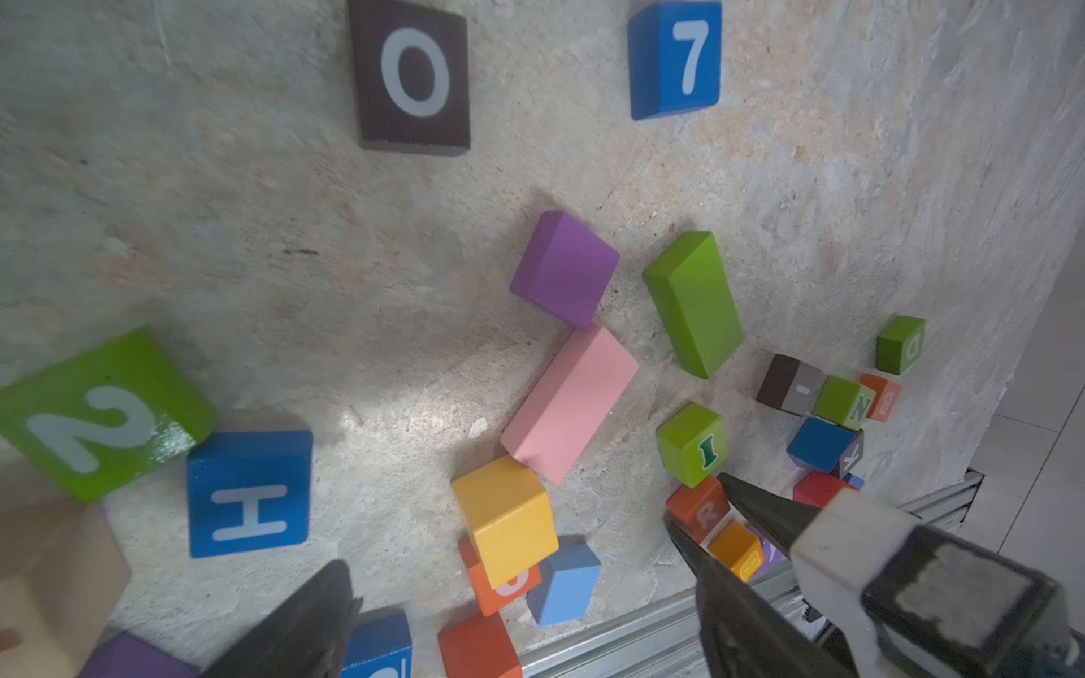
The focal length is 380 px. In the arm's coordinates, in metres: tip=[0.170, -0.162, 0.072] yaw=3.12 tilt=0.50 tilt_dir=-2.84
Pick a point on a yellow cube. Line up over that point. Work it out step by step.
Yellow cube: at (503, 498)
Where the gripper would land: (454, 449)
Error right in the image ~ 0.011 m
Error up in the image ~ -0.010 m
Image right, in the arm's axes = (cos(yaw), sin(yaw)) = (cos(3.12), sin(3.12)) = (-1.000, 0.022)
Image up, in the arm's axes = (-sin(yaw), cos(yaw)) = (-0.022, -1.000)
Move = error right * image right + error up * image up = 0.011 * (-1.000, 0.022) + (-0.010) * (-0.022, -1.000) = (-0.011, 0.010) m
Target = tip + move = (0.170, -0.162) + (-0.011, 0.010) = (0.159, -0.152) m
Length of the move = sqrt((-0.011)**2 + 0.010**2) = 0.015 m
Lined up to begin with (within 0.02 m)? 0.015 < 0.02, so yes
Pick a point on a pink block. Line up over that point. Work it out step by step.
Pink block: at (570, 401)
Where the gripper would land: (454, 449)
Error right in the image ~ 0.043 m
Error up in the image ~ 0.016 m
Image right, in the arm's axes = (cos(yaw), sin(yaw)) = (cos(3.12), sin(3.12)) = (-1.000, 0.022)
Image up, in the arm's axes = (-sin(yaw), cos(yaw)) = (-0.022, -1.000)
Move = error right * image right + error up * image up = 0.043 * (-1.000, 0.022) + 0.016 * (-0.022, -1.000) = (-0.043, -0.015) m
Target = tip + move = (0.170, -0.162) + (-0.043, -0.015) = (0.127, -0.177) m
Length of the move = sqrt((-0.043)**2 + (-0.015)**2) = 0.046 m
Lined up to begin with (within 0.02 m)? 0.046 >= 0.02, so no
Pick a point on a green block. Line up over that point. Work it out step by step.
Green block: at (684, 276)
Where the gripper would land: (454, 449)
Error right in the image ~ 0.096 m
Error up in the image ~ 0.058 m
Image right, in the arm's axes = (cos(yaw), sin(yaw)) = (cos(3.12), sin(3.12)) = (-1.000, 0.022)
Image up, in the arm's axes = (-sin(yaw), cos(yaw)) = (-0.022, -1.000)
Move = error right * image right + error up * image up = 0.096 * (-1.000, 0.022) + 0.058 * (-0.022, -1.000) = (-0.097, -0.056) m
Target = tip + move = (0.170, -0.162) + (-0.097, -0.056) = (0.073, -0.218) m
Length of the move = sqrt((-0.097)**2 + (-0.056)**2) = 0.112 m
Lined up to begin with (within 0.02 m)? 0.112 >= 0.02, so no
